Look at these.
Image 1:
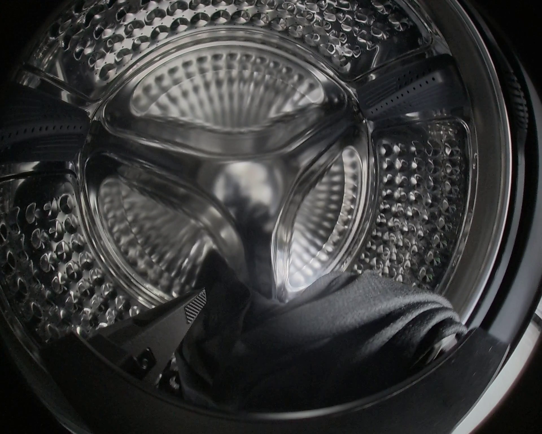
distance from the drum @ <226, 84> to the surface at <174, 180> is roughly thirteen centimetres
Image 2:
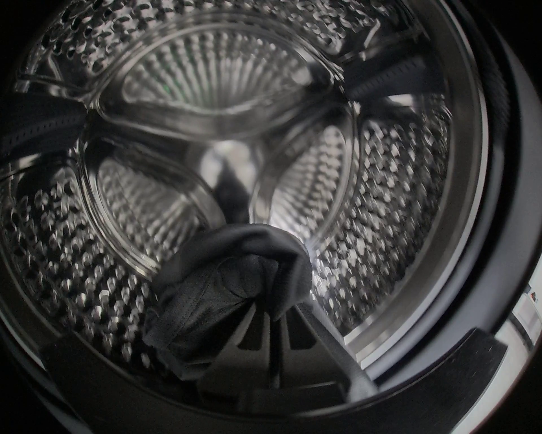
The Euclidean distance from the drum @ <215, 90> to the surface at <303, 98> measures twelve centimetres.
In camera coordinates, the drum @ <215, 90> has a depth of fourteen centimetres.
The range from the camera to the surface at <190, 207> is eighteen centimetres.
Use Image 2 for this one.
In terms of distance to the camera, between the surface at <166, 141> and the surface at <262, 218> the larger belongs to the surface at <262, 218>.
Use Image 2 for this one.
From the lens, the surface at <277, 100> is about sixteen centimetres away.
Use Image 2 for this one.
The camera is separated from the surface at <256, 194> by nineteen centimetres.
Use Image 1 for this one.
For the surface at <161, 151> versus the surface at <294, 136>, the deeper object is the surface at <294, 136>.
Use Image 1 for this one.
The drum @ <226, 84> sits thirteen centimetres from the camera.
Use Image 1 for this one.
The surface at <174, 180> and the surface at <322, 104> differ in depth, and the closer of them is the surface at <174, 180>.
